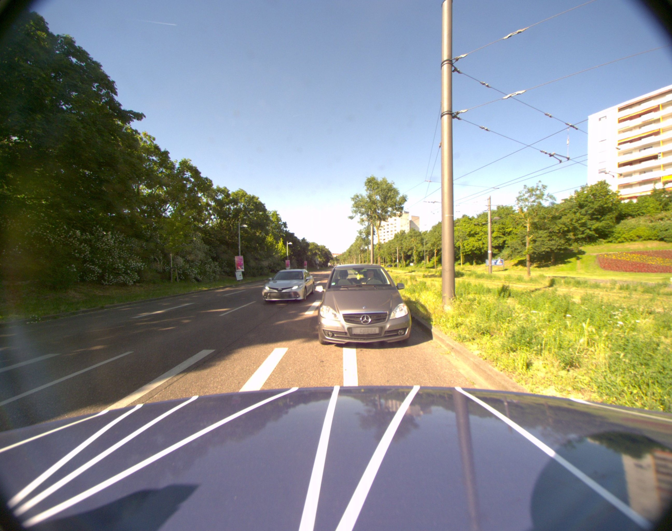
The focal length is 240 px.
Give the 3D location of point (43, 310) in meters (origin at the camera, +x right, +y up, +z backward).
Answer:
(-11.92, -1.71, -9.56)

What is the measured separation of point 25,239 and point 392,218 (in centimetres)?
2208

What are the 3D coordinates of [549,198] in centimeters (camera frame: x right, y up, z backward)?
(1588, 518, -1764)

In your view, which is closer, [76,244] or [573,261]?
[76,244]

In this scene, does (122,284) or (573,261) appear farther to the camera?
(573,261)

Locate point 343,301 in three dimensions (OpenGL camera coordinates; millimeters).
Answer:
(127, -646, -4581)

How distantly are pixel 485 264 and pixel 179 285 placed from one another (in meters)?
51.9

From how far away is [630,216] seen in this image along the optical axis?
36.2 meters

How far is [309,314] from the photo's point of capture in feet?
27.4

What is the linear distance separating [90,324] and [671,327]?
1613 cm

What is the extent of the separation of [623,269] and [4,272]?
168ft

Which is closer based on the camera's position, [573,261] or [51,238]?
[51,238]

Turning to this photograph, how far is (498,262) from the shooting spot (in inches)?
1519

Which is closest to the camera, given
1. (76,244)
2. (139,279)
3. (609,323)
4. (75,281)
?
(609,323)

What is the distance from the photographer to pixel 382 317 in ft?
13.8

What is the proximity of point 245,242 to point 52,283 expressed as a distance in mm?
18897

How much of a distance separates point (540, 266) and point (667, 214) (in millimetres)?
16725

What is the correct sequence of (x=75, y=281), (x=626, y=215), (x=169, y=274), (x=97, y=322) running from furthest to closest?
(x=626, y=215), (x=169, y=274), (x=75, y=281), (x=97, y=322)

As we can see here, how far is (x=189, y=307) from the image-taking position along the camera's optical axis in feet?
35.1

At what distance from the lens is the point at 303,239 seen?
206ft

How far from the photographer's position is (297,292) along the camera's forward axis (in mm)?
9921

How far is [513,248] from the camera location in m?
36.3

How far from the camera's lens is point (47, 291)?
1126cm
